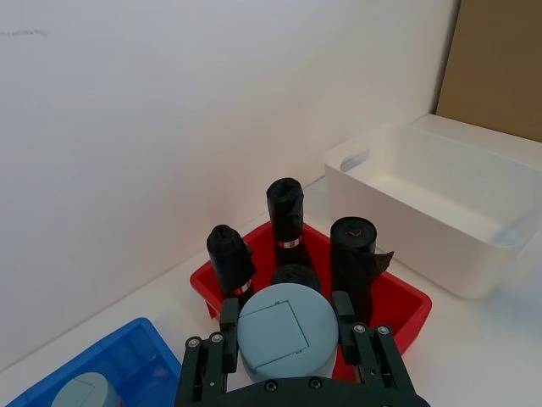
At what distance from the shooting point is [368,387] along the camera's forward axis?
0.431ft

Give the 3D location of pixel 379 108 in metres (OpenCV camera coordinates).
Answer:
(0.241, -0.202, 0.747)

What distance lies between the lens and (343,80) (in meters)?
0.62

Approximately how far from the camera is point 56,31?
0.32 m

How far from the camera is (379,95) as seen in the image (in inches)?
28.54

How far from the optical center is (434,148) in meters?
0.57

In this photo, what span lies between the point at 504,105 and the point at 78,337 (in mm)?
961

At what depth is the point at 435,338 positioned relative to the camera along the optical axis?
0.41 metres

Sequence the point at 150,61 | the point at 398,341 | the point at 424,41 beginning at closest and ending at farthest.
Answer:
1. the point at 398,341
2. the point at 150,61
3. the point at 424,41

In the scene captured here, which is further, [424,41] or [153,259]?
[424,41]

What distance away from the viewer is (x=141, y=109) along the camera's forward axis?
400mm

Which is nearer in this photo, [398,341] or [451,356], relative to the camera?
[398,341]

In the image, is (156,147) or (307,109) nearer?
(156,147)

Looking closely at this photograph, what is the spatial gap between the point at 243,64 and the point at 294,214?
230 mm

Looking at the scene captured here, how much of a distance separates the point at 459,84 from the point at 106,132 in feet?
2.70

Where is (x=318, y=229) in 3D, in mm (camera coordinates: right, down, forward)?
(81, 54, 584)

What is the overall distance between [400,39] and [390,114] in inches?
6.50

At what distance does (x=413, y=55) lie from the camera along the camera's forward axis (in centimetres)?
75.1

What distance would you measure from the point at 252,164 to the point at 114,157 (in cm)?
22.5

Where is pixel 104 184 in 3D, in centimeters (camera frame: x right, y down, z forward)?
(-20.6, -1.7, 40.8)

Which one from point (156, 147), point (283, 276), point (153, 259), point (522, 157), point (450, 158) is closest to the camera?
point (283, 276)

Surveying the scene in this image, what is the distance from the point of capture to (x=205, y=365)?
0.15 meters

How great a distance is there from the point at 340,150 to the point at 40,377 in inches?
21.02
